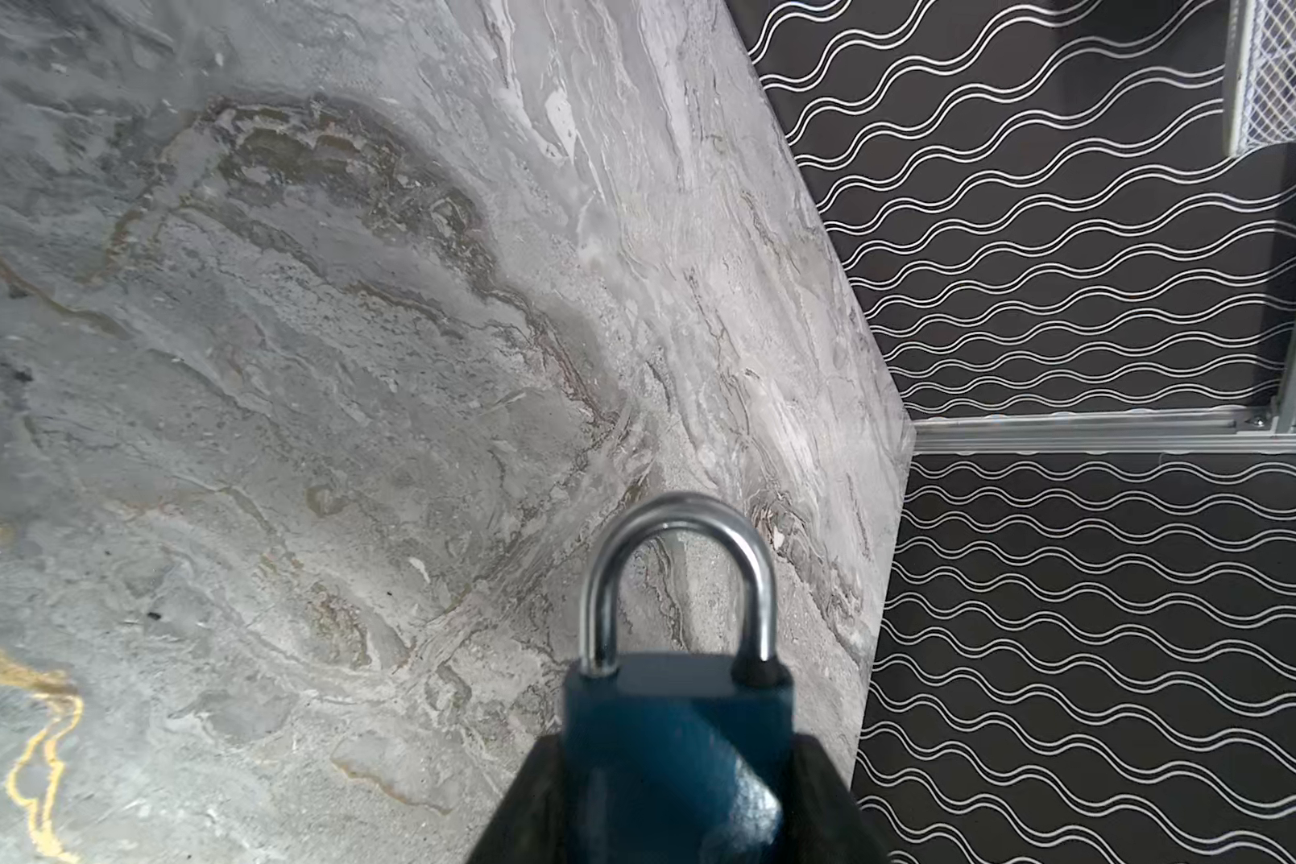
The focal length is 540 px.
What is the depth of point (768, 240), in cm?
49.1
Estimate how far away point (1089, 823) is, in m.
0.53
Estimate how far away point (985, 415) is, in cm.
78.3
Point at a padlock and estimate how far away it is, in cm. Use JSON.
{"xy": [675, 739], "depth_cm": 8.3}
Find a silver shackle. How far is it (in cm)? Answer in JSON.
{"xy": [675, 511], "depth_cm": 8.9}
